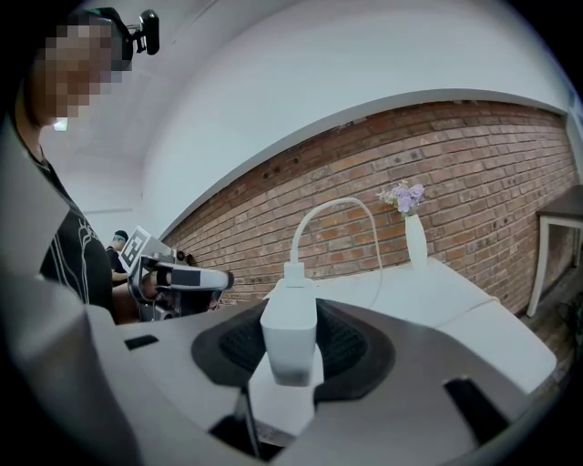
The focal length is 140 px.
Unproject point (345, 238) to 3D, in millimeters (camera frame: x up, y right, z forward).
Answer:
(-25, 248, 621)

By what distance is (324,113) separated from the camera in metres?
0.45

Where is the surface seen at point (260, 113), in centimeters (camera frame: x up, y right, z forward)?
(61.3, -16.7, 56.7)

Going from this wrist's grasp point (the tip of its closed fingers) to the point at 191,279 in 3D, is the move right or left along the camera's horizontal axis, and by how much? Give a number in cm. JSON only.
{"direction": "left", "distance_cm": 11.7}

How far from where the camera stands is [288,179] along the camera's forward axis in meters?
0.71

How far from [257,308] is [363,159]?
2.267 ft

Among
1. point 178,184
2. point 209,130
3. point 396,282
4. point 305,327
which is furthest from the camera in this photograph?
point 178,184

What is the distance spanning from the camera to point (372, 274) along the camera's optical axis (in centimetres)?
55.3

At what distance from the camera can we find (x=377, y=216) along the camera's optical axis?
1.808 feet

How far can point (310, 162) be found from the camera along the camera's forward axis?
646mm

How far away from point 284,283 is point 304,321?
0.136 ft

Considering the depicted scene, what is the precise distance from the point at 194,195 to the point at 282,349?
1117 mm

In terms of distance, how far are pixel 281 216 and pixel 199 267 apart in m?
1.05

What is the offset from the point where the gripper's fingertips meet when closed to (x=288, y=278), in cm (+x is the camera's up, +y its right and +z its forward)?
(1.3, 0.3, 0.9)

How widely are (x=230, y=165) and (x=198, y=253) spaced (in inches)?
37.10

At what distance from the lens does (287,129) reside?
1.723ft

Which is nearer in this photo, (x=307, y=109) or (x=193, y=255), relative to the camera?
(x=307, y=109)

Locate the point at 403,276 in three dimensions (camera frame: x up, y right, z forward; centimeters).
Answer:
(-16.7, 42.3, 43.3)

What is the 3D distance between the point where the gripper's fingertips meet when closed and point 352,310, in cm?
5.4

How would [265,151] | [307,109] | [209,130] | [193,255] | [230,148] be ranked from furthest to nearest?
[193,255]
[209,130]
[230,148]
[265,151]
[307,109]

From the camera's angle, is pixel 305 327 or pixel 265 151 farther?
pixel 265 151

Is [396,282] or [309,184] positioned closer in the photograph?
[396,282]

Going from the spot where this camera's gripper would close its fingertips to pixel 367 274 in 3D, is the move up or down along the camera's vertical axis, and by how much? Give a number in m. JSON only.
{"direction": "down", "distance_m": 0.138}

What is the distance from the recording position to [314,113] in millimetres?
466

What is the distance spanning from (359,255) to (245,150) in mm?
765

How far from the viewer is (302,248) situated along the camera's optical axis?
2.354ft

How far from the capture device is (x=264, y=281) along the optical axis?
0.85 metres
